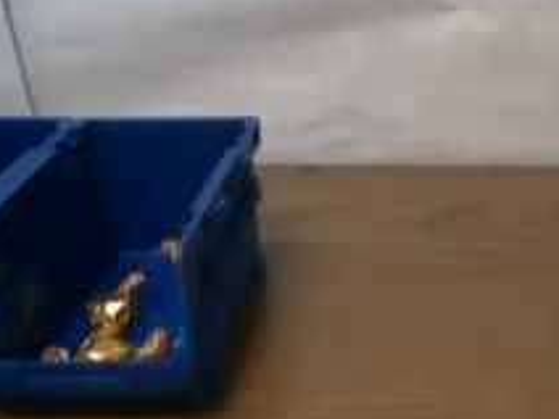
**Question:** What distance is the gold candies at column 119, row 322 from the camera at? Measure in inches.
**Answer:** 15.9 inches.

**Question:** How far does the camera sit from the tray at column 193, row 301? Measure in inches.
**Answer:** 13.9 inches.

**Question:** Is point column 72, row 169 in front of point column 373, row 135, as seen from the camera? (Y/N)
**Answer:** Y.

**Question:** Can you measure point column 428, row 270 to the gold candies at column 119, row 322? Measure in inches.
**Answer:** 5.9 inches.

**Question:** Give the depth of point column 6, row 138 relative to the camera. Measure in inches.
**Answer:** 18.5 inches.

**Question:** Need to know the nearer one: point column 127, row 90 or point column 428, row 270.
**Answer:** Point column 428, row 270.

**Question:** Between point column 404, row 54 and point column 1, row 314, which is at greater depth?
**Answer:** Point column 404, row 54.

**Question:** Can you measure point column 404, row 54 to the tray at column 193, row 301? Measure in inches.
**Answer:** 9.9 inches.

